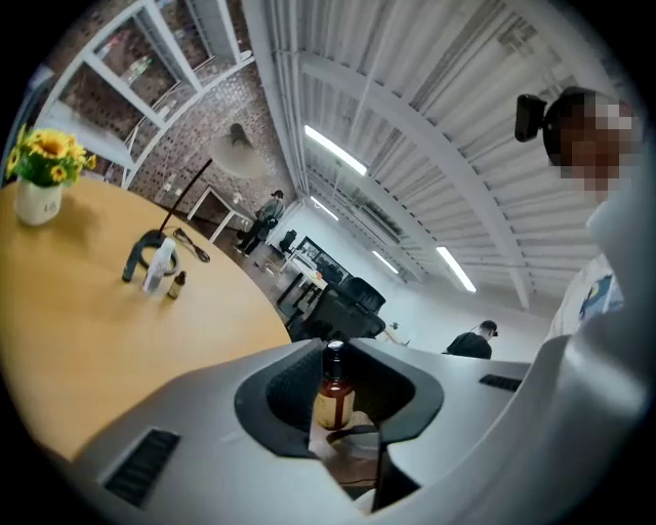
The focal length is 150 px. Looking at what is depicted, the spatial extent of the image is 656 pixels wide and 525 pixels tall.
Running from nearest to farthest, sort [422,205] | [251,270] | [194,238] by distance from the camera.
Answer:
[194,238] → [422,205] → [251,270]

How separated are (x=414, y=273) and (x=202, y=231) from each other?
18.728 ft

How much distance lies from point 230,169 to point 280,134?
11.169 feet

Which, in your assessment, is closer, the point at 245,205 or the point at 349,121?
the point at 349,121

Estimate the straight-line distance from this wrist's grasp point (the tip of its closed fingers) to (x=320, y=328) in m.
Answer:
1.108

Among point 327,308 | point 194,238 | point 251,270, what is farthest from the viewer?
point 251,270

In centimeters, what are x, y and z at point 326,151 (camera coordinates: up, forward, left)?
(228.9, 293.4, 11.4)

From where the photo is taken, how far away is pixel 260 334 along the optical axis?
18.49 inches

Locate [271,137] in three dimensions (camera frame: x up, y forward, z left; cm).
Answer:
(249.1, 261.5, 125.7)

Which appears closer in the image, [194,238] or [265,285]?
[194,238]

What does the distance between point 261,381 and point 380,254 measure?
16.491ft

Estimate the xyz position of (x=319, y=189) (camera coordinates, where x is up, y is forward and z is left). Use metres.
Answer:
(2.206, 4.708, 0.400)

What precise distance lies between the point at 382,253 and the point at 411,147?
11.189ft

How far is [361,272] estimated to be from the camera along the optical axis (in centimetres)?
486.5

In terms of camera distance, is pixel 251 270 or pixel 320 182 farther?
pixel 320 182

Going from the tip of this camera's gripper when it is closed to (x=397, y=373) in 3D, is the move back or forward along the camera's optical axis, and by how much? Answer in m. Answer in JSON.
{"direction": "back", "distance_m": 0.050}

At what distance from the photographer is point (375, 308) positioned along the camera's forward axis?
42.58 inches

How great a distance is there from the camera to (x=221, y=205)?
287.3 centimetres

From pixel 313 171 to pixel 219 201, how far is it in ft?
9.315

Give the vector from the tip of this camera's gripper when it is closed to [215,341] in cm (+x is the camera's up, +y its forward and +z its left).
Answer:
(-15.9, 19.9, 30.0)

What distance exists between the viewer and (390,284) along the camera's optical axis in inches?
190.44

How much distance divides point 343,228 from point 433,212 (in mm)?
2740

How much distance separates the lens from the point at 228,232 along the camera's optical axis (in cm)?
345.6

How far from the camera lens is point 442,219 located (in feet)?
8.122

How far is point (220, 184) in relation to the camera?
242.4 centimetres

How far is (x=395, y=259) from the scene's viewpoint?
4787 millimetres

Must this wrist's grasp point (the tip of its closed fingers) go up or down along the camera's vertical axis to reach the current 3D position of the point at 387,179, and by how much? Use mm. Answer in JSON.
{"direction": "up", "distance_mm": 1564}
